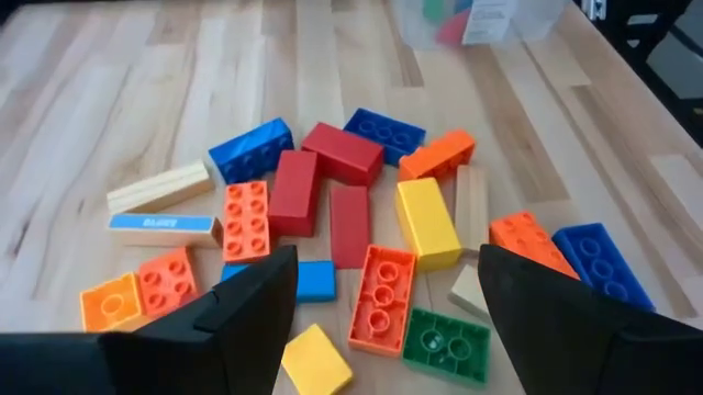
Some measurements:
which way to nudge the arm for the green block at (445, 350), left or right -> right
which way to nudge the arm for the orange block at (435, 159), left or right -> right
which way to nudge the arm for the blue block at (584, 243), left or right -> right
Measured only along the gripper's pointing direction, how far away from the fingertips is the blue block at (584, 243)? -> 0.125 metres
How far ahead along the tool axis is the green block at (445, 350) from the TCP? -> 0.068 metres
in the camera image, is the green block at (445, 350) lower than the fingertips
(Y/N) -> Y
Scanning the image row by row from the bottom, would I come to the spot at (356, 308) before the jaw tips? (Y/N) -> Y
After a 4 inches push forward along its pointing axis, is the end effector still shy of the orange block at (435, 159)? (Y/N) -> Y
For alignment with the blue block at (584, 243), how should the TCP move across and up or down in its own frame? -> 0.149 metres to the right, 0.056 metres down
